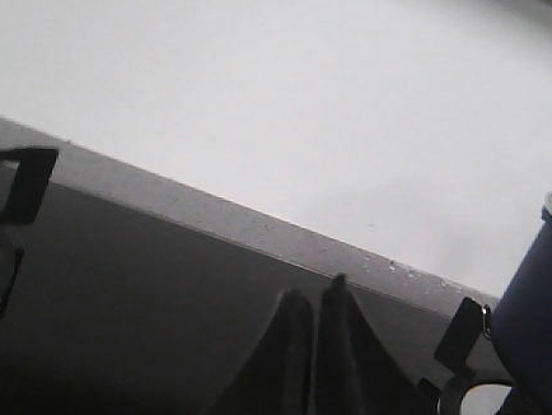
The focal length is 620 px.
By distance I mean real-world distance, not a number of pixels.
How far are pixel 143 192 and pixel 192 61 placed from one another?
12.0 cm

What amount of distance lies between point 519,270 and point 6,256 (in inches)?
11.51

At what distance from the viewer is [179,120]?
0.559 m

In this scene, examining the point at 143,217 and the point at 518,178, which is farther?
the point at 518,178

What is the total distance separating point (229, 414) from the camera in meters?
0.068

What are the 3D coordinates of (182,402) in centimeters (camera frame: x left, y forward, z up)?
(4.6, 32.7, -9.7)

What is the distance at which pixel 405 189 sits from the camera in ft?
1.942

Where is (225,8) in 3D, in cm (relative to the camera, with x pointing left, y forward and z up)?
(4.3, 52.3, 16.9)

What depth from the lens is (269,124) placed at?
564 mm

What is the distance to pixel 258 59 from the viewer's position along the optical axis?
54.1cm

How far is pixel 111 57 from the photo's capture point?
537 mm

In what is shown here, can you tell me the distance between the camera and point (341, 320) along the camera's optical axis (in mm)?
96

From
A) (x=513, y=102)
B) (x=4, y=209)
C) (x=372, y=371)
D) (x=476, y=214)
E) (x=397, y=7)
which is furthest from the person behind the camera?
(x=476, y=214)

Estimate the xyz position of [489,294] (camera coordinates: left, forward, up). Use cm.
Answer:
(-21.8, 63.6, -8.9)

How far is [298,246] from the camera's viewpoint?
0.557 m

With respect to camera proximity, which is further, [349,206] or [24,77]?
[349,206]

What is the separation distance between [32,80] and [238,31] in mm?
180

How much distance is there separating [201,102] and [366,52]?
154 mm

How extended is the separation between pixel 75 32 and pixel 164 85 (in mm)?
83

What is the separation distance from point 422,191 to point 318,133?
0.118 m

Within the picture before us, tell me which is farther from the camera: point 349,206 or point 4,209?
point 349,206

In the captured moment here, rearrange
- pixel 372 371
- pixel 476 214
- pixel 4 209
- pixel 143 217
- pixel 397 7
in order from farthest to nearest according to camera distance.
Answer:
1. pixel 476 214
2. pixel 397 7
3. pixel 143 217
4. pixel 4 209
5. pixel 372 371

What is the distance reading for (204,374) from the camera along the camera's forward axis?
35.2 centimetres
